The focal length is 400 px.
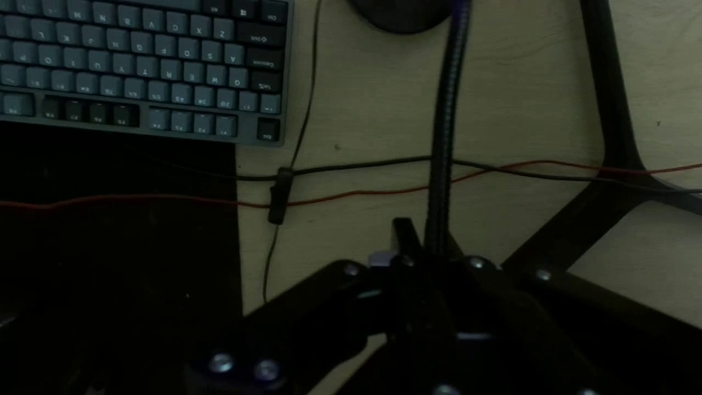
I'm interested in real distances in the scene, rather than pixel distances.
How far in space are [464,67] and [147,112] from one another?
1.009 ft

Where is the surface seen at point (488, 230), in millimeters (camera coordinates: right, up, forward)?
(166, -37, 486)

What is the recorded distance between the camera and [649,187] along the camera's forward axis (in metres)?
0.477

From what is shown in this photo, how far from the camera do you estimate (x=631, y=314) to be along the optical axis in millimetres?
104

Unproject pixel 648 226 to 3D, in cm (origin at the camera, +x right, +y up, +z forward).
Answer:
(37.9, -3.4, 51.4)

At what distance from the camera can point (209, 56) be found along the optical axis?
34.9 centimetres

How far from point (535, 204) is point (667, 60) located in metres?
0.202

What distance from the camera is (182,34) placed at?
1.135 feet

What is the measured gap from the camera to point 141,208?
41.7 cm

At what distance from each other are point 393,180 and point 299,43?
17.0 cm

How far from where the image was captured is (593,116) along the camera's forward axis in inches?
17.50

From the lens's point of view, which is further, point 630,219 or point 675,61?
point 630,219

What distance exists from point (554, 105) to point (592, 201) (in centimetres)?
12.7

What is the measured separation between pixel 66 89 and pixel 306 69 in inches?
8.17

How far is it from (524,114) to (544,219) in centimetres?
13.6

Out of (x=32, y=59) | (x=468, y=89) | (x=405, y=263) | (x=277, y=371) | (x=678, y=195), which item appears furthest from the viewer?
(x=678, y=195)

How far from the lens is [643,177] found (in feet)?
1.546

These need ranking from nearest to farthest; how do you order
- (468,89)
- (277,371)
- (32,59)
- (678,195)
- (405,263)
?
1. (277,371)
2. (405,263)
3. (32,59)
4. (468,89)
5. (678,195)

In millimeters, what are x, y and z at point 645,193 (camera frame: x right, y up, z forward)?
(349, 7, 478)

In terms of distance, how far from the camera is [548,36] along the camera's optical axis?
0.408 metres

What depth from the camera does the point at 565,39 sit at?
0.410 metres

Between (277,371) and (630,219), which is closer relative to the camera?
(277,371)

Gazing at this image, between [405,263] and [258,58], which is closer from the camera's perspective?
[405,263]
